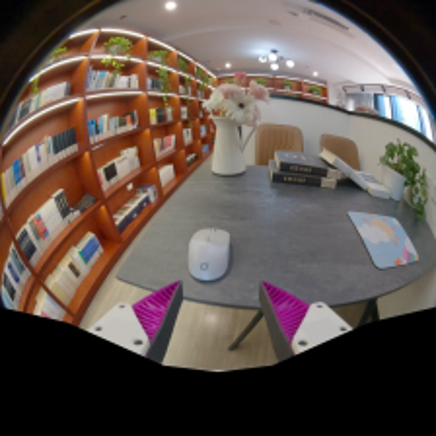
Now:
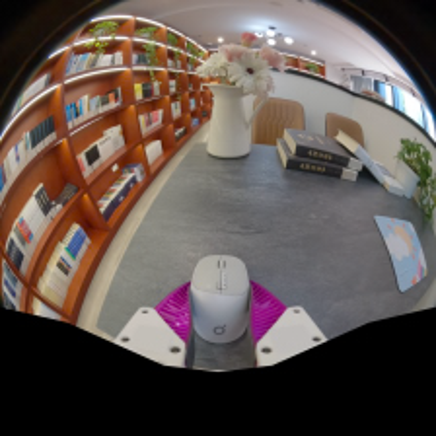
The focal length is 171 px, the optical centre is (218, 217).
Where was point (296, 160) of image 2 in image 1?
[280, 174]
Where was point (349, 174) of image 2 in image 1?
[328, 182]
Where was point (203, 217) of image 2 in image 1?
[204, 210]
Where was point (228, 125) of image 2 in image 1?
[227, 149]
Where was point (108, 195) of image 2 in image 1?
[122, 211]
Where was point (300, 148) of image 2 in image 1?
[283, 165]
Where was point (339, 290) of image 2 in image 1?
[304, 257]
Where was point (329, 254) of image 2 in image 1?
[297, 233]
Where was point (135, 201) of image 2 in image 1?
[147, 219]
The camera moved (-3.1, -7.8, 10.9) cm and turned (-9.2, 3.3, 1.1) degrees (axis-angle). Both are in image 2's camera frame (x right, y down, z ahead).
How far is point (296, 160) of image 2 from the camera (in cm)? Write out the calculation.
Match in image 1: (280, 174)
Lens distortion: too large to triangulate
Depth by eye ≈ 38.0 cm
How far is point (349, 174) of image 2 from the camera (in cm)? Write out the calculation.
Match in image 1: (328, 182)
Lens distortion: too large to triangulate
Depth by eye ≈ 36.2 cm
